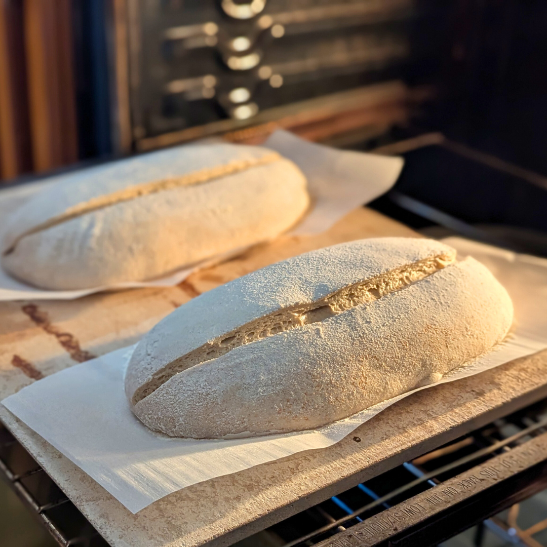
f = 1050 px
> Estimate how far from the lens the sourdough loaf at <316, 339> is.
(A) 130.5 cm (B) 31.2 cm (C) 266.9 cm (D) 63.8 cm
D
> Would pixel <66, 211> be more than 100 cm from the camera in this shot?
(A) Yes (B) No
B
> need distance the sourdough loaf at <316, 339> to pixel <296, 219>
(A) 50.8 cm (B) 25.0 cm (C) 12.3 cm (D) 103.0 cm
B
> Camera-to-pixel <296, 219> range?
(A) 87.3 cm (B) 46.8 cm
A
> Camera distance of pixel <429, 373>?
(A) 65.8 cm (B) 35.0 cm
A
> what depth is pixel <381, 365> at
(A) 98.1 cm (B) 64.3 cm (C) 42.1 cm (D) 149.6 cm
B
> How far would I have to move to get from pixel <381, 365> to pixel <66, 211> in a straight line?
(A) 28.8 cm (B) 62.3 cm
A
